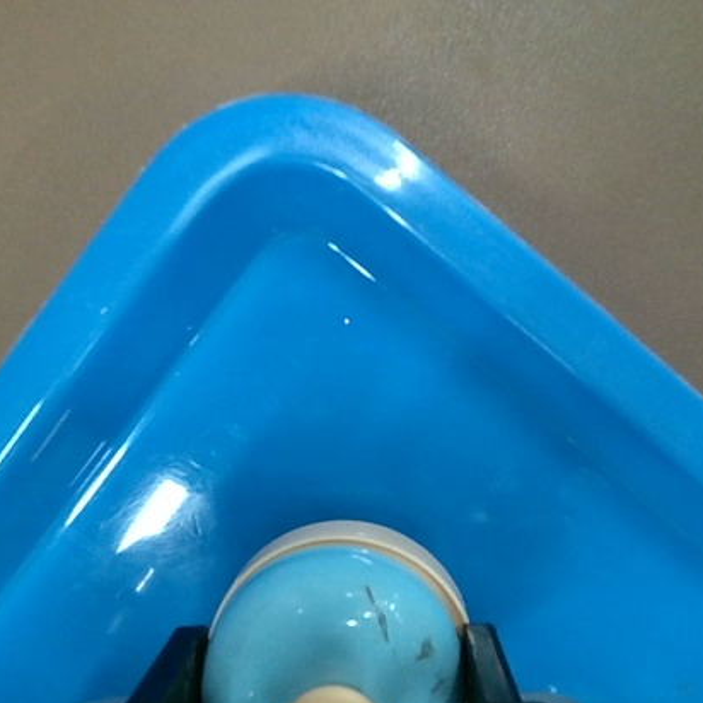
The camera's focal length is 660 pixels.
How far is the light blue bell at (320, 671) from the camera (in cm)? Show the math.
True size: about 5.3 cm
Edges: (204, 681), (463, 659)
Size in the image = sqrt((463 - 204)^2 + (681 - 659)^2) = 260 px
Distance from the camera = focal length * true size / size in the image = 660 * 5.3 / 260 = 13.5 cm
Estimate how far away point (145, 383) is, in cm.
16.4
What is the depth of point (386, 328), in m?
0.17
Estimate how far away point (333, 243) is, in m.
0.16
